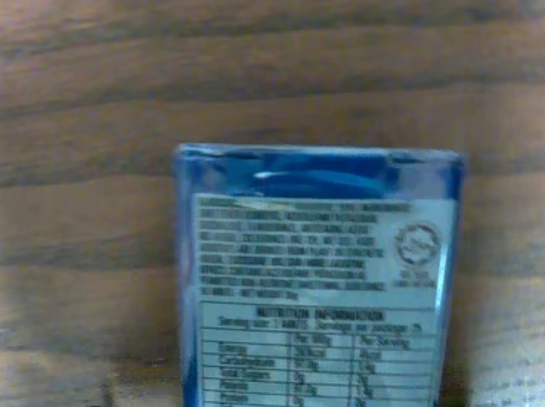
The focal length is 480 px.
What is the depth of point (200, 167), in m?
0.062
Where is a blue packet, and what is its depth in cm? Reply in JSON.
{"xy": [319, 226], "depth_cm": 6.3}
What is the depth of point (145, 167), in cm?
8.5
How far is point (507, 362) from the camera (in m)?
0.092
